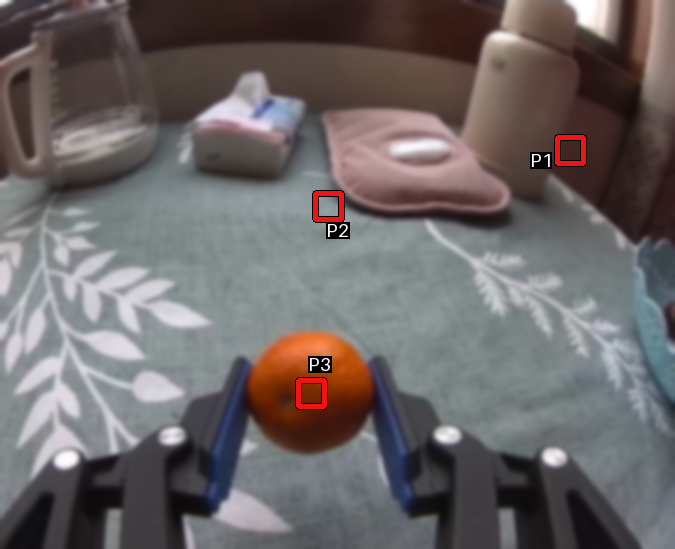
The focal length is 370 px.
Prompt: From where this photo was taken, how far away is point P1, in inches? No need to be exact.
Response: about 28 inches

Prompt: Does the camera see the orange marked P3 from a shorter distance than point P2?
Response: yes

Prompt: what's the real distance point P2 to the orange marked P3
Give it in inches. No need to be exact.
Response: about 9 inches

